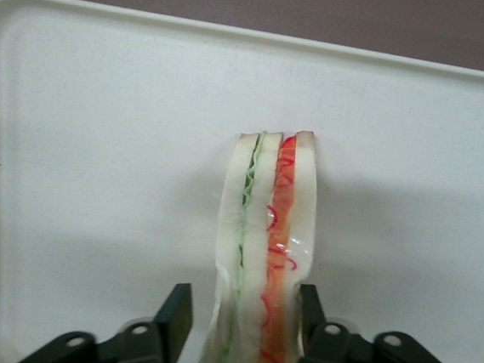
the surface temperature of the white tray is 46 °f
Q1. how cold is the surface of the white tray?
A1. the tray's surface is 46 °f.

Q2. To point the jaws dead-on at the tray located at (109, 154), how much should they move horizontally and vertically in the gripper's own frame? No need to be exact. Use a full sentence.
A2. The sideways and vertical offset from the gripper's axis to the tray located at (109, 154) is 4 inches left and 3 inches up.

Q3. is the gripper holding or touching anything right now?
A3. its two black fingers are on either side of the wrapped sandwich's lower part, but it's hard to tell if they're gripping it yet.

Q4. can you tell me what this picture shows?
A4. a wrapped, layered sandwich with green and orange-red fillings sits on a white tray, with two black gripper fingers at the bottom of the view.

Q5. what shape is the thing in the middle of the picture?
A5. it's a long, narrow wedge with a flat, layered face.

